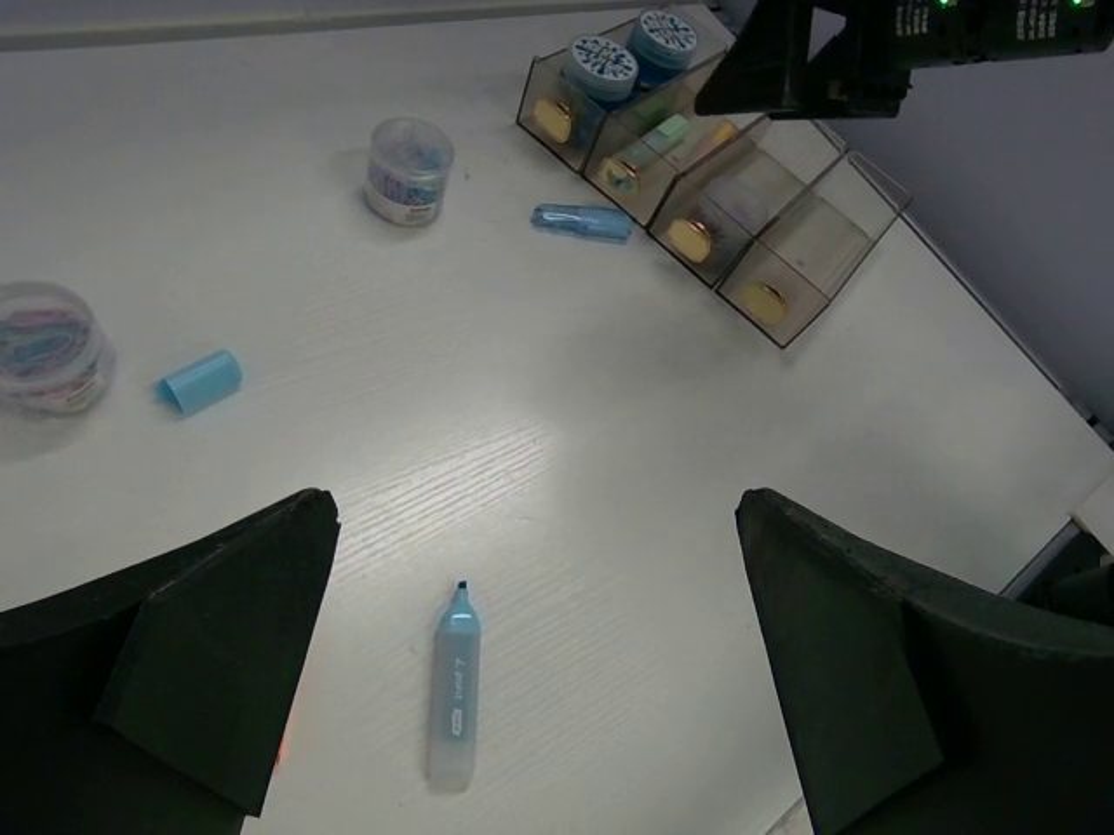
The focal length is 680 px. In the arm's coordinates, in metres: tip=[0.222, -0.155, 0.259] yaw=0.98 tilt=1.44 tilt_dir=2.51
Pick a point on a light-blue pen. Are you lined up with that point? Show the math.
Light-blue pen: at (453, 688)
Spot straight below the gripper: (407, 696)
Error right in the image ≈ 0.022 m
Error up in the image ≈ 0.004 m
Image right, in the arm's axes = (cos(yaw), sin(yaw)) = (cos(0.98), sin(0.98)) = (0.557, 0.830)
Image up, in the arm's axes = (-sin(yaw), cos(yaw)) = (-0.830, 0.557)
Move = error right × image right + error up × image up = 0.022 × (0.557, 0.830) + 0.004 × (-0.830, 0.557) = (0.009, 0.020) m
Goal = tip + move = (0.222, -0.155) + (0.009, 0.020) = (0.231, -0.135) m
Distance to move = √(0.009² + 0.020²) = 0.022 m
Lined up (within 0.02 m)? 0.022 ≥ 0.02, so no
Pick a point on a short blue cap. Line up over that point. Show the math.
Short blue cap: at (201, 380)
Spot straight below the gripper: (407, 696)
Error right in the image ≈ -0.137 m
Error up in the image ≈ 0.159 m
Image right, in the arm's axes = (cos(yaw), sin(yaw)) = (cos(0.98), sin(0.98)) = (0.557, 0.830)
Image up, in the arm's axes = (-sin(yaw), cos(yaw)) = (-0.830, 0.557)
Move = error right × image right + error up × image up = -0.137 × (0.557, 0.830) + 0.159 × (-0.830, 0.557) = (-0.208, -0.025) m
Goal = tip + move = (0.222, -0.155) + (-0.208, -0.025) = (0.014, -0.180) m
Distance to move = √((-0.208)² + (-0.025)²) = 0.209 m
Already lined up (within 0.02 m)? 0.209 ≥ 0.02, so no
